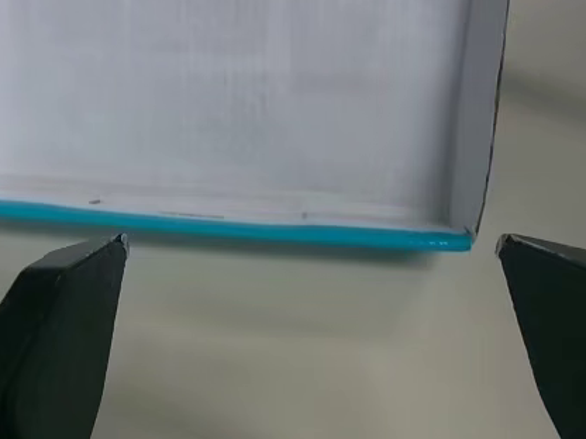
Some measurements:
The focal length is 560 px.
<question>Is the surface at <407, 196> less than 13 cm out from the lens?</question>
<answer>no</answer>
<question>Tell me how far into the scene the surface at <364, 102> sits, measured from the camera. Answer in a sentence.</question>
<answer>It's about 24.0 cm away.</answer>
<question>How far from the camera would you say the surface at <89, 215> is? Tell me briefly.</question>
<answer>Around 23.4 cm.</answer>
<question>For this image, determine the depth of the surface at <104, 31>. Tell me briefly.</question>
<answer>About 25.0 cm from the camera.</answer>
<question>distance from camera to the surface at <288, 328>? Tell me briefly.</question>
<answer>Roughly 22.6 cm from the viewpoint.</answer>
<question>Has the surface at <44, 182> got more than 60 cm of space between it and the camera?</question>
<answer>no</answer>
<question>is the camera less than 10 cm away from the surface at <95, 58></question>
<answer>no</answer>
